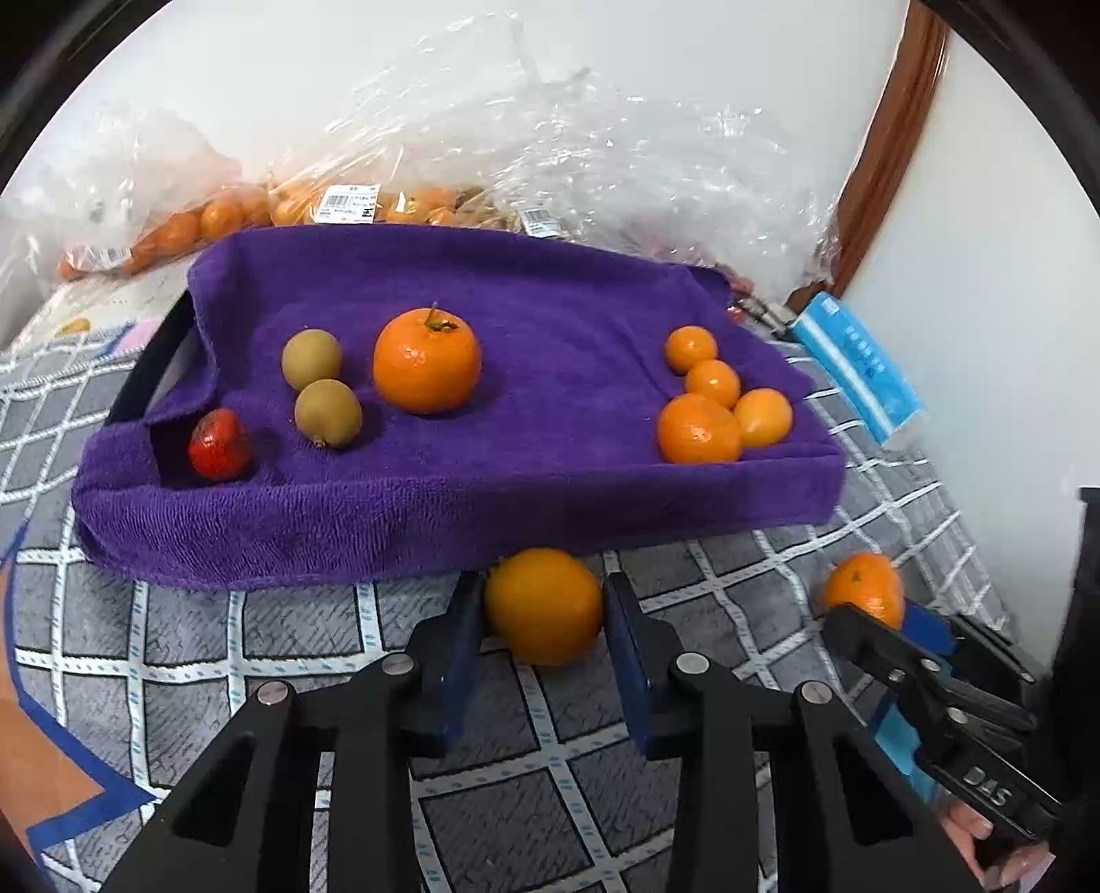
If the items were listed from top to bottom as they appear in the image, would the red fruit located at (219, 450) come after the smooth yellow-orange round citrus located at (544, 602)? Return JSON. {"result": "no"}
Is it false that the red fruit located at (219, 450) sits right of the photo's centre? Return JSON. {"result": "yes"}
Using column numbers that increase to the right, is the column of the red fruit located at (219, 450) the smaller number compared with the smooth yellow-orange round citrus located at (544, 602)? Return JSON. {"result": "yes"}
